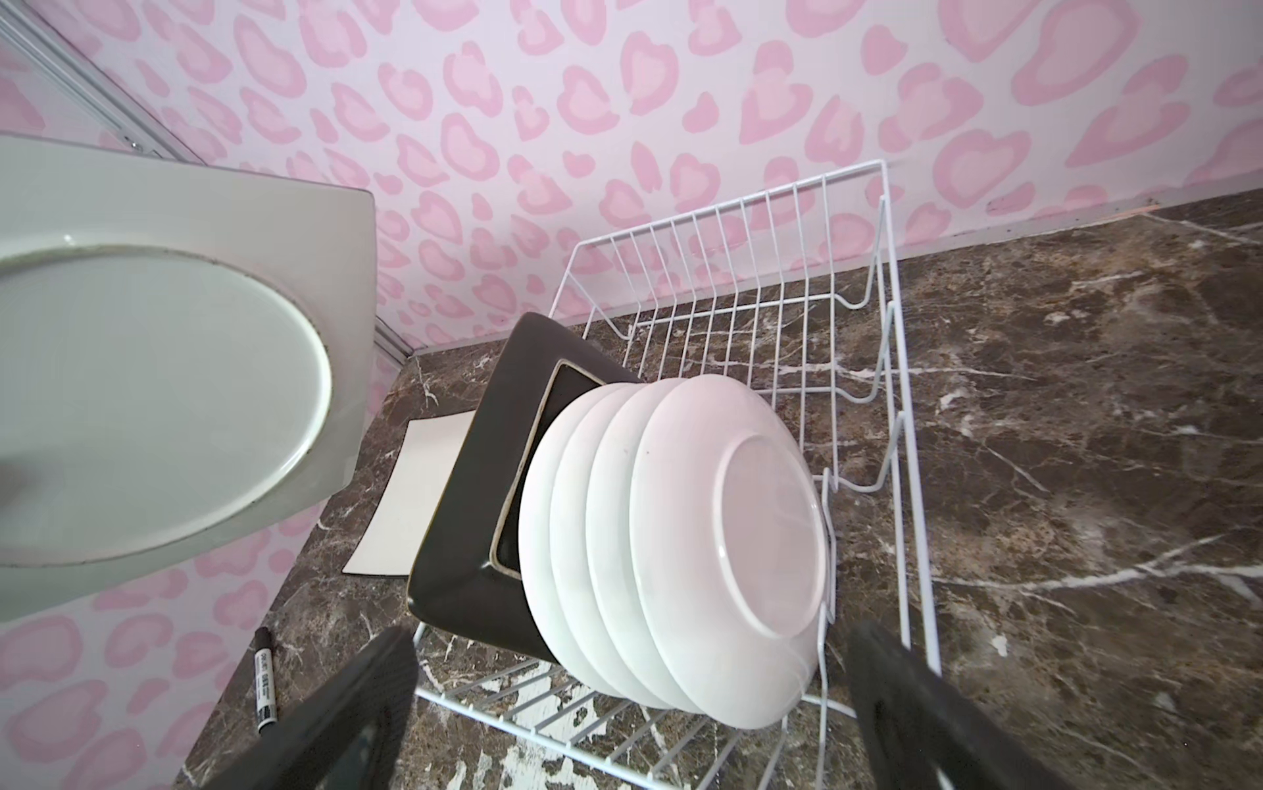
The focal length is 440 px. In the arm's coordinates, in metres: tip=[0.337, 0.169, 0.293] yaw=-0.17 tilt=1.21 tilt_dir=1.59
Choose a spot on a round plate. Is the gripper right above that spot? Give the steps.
Round plate: pixel (725, 508)
Going straight down, the gripper lands at: (816, 742)
Error right in the picture ≈ -0.003 m
Error up in the picture ≈ 0.090 m
Picture right, in the arm's axes = (cos(yaw), sin(yaw)) = (cos(-0.17), sin(-0.17)) = (0.986, -0.169)
Picture up, in the arm's axes = (-sin(yaw), cos(yaw)) = (0.169, 0.986)
Move = error right × picture right + error up × picture up = -0.003 × (0.986, -0.169) + 0.090 × (0.169, 0.986) = (0.012, 0.089) m
New position = tip + move = (0.337, 0.169) + (0.012, 0.089) = (0.349, 0.258) m
Distance to move = √(0.012² + 0.089²) = 0.090 m
Lined up (within 0.02 m)? 0.090 ≥ 0.02, so no
